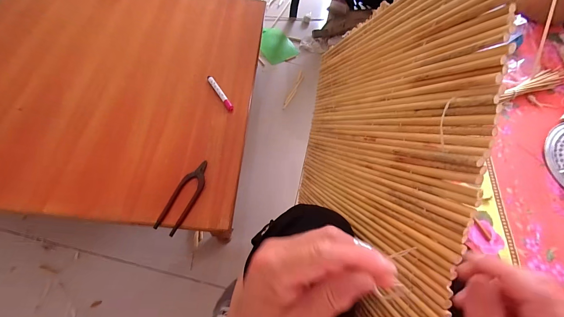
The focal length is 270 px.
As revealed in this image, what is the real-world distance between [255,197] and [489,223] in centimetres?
77.4

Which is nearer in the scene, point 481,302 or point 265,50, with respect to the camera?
point 481,302

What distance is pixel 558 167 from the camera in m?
0.915

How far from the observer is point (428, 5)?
301 millimetres

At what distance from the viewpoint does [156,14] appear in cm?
75.6

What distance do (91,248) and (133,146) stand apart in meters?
0.336

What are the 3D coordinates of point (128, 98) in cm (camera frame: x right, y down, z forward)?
(-34.8, -13.5, 61.1)

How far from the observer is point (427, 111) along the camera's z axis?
0.283 metres

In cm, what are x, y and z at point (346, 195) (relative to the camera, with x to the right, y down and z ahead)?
(10.4, 6.0, 43.8)

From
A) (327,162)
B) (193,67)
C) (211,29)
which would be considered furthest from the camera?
(211,29)

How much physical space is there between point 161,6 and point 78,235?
667 mm

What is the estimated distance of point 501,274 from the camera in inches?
6.86

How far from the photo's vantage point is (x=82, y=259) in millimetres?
690

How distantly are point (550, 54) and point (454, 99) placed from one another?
145.0 cm

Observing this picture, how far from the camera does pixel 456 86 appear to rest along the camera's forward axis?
24.8cm

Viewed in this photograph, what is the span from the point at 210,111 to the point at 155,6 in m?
0.410

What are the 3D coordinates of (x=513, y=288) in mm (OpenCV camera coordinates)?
(144, 81, 168)

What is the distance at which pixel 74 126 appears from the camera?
0.569m

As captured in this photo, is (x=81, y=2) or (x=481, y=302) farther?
(x=81, y=2)

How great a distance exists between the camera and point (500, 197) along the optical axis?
0.848 m

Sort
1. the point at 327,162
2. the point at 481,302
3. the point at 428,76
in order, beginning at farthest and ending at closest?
the point at 327,162
the point at 428,76
the point at 481,302

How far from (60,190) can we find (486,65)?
2.269 feet

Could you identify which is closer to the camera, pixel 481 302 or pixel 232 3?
pixel 481 302
